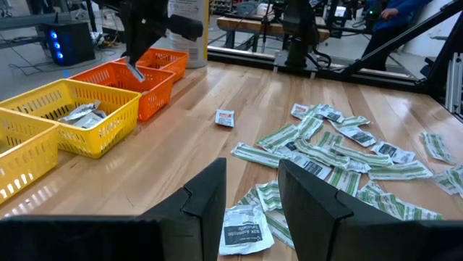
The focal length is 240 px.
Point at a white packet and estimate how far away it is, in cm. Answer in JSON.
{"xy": [224, 115], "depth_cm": 44.3}
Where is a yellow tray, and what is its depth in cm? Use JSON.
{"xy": [48, 102], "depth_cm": 36.6}
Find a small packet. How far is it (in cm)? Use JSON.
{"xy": [402, 156], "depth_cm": 36.9}
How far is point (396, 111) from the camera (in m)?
0.523
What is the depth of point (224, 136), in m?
0.387
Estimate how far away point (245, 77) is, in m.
0.640
